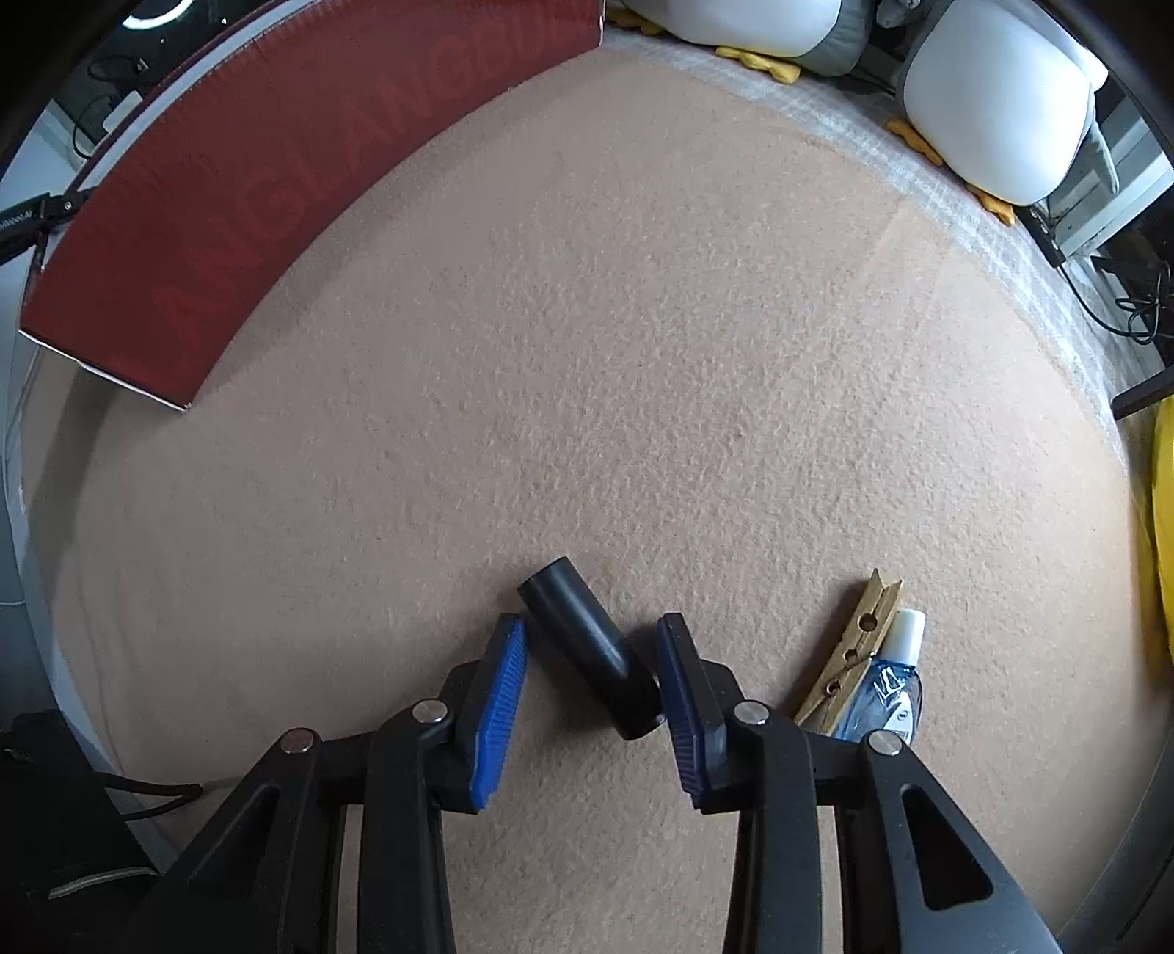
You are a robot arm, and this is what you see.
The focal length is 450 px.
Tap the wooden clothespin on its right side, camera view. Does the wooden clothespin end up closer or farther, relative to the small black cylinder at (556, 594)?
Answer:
closer
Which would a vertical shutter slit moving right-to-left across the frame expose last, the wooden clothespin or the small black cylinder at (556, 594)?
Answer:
the small black cylinder
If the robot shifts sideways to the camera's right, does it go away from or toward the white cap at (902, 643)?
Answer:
toward
